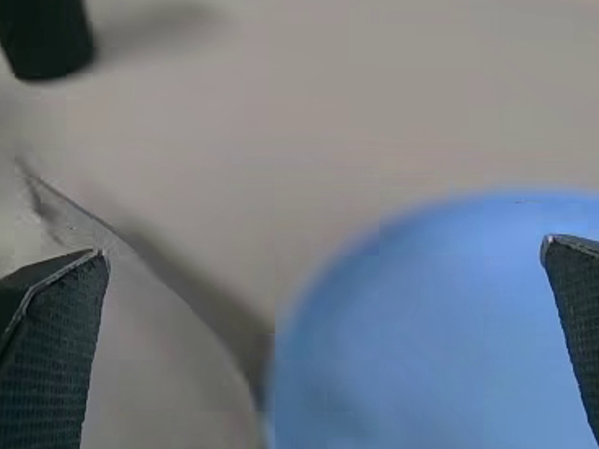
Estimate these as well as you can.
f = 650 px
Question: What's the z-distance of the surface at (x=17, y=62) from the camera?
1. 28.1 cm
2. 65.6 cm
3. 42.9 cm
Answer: 3

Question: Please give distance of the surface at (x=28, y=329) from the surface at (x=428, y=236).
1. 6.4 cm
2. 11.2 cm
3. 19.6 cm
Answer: 3

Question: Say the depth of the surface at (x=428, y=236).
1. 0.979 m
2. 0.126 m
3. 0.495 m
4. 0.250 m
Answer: 4

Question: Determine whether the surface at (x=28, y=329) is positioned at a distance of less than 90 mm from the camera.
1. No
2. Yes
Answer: 2

